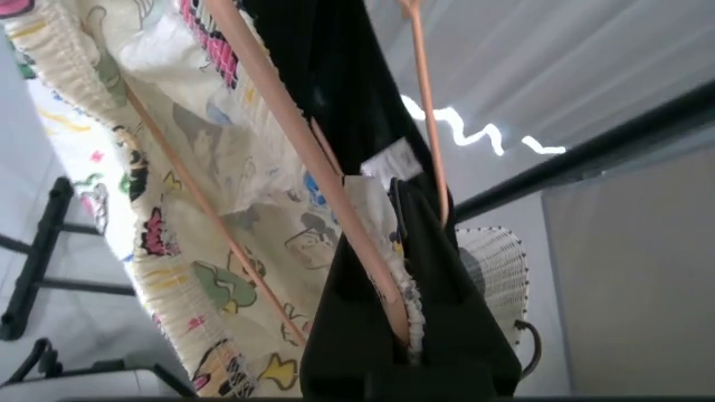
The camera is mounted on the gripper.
measured depth of the point at (623,202) ... 49.5in
depth of the point at (578,276) ... 53.6in
distance camera to the point at (563,325) ... 54.2in
estimated depth of the point at (488,269) ... 37.7in
3D dist the point at (671,384) to the point at (563,325) ... 13.9in
the point at (485,237) distance from viewpoint ... 35.1in
the point at (671,184) depth ... 44.7in
